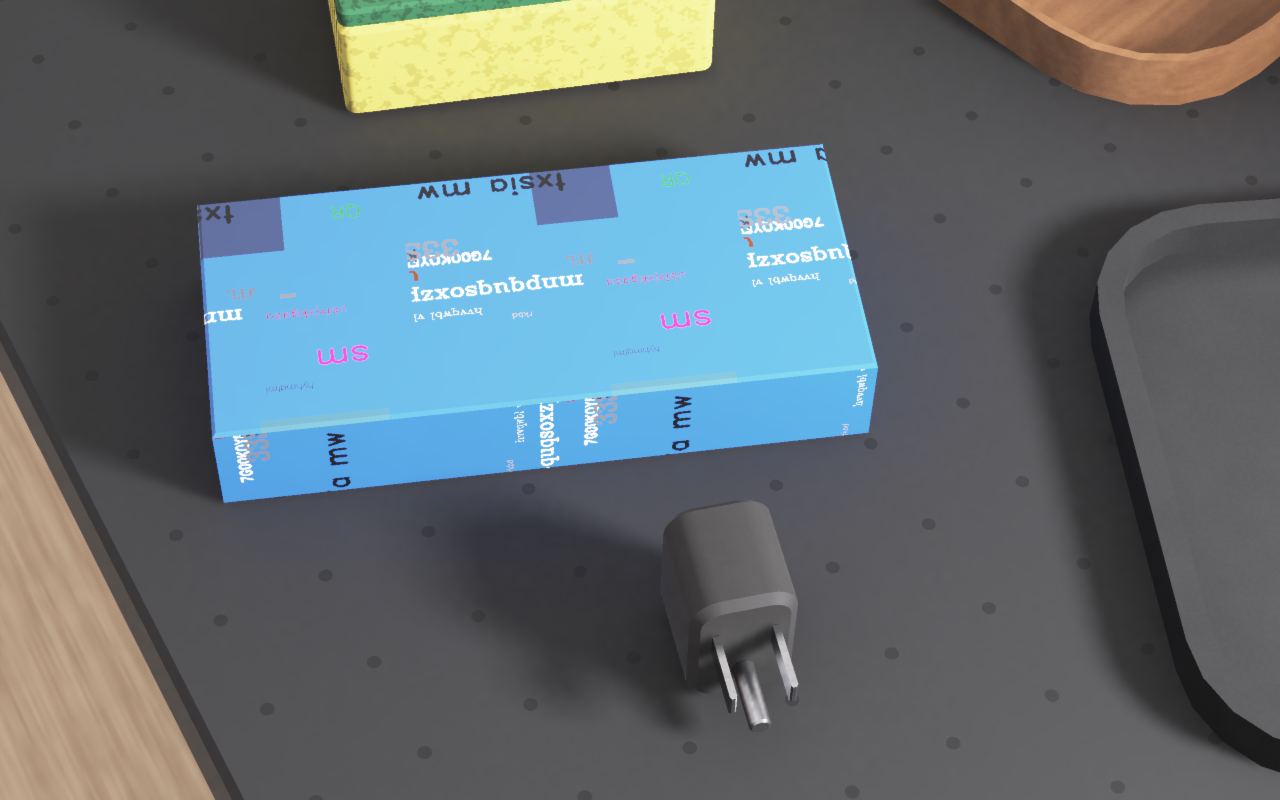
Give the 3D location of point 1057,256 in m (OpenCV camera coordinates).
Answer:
(0.100, -0.034, 0.654)

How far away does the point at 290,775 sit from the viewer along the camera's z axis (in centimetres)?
56.7

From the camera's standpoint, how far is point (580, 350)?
602 mm

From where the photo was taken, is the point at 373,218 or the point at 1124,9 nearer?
the point at 373,218

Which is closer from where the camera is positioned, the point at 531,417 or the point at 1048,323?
the point at 531,417

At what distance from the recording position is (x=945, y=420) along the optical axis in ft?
2.050

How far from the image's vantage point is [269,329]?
0.604 m

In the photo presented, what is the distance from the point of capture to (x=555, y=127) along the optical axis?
0.676 m

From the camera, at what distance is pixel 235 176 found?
66.4 cm

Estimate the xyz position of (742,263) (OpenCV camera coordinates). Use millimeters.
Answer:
(23, -31, 618)

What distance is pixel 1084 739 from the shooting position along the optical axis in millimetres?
576

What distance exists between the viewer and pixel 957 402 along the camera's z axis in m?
0.628

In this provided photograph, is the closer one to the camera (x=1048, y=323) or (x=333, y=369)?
(x=333, y=369)

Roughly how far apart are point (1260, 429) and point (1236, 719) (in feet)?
0.268

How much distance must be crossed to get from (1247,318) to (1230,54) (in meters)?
0.074

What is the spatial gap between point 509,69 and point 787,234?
9.3cm

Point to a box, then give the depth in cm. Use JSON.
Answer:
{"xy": [530, 322], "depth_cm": 60.7}

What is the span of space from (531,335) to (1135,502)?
13.9 cm
